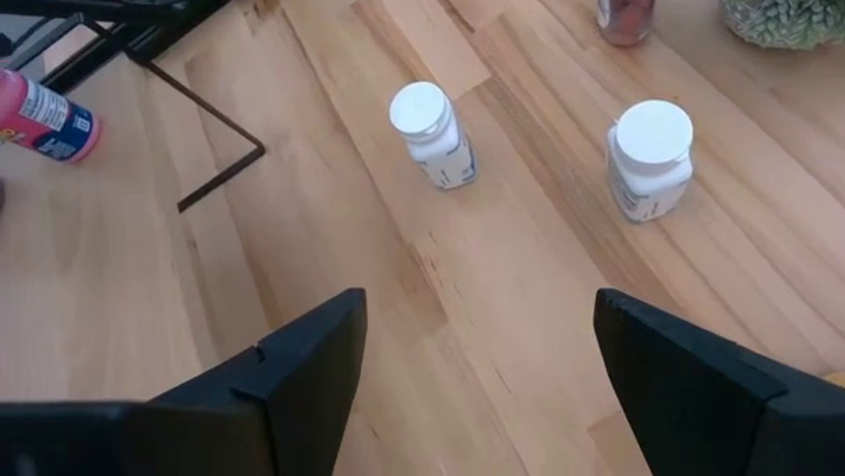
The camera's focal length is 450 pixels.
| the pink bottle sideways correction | left: 0.25 m |
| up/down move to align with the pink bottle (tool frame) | up: 0.02 m |
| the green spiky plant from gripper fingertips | 0.27 m |
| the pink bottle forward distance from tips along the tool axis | 0.17 m |
